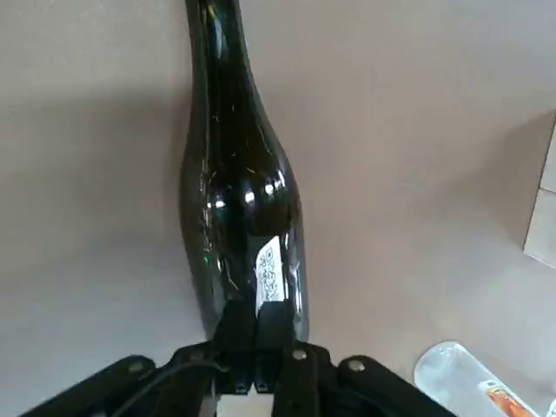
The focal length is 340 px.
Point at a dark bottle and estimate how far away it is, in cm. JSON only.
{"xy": [240, 206], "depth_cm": 20.6}
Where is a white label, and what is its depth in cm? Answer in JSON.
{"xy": [269, 274], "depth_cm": 21.6}
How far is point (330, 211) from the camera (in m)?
0.318
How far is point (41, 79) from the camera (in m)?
0.201
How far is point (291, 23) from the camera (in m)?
0.239
